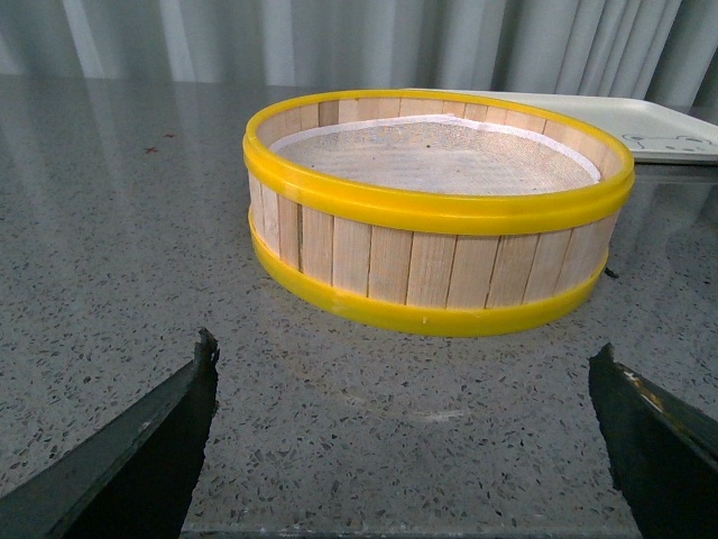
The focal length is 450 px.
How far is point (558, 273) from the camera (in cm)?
19.9
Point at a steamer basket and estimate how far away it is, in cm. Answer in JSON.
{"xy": [385, 257], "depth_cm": 18.8}
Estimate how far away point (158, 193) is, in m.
0.32
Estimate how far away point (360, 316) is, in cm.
20.6
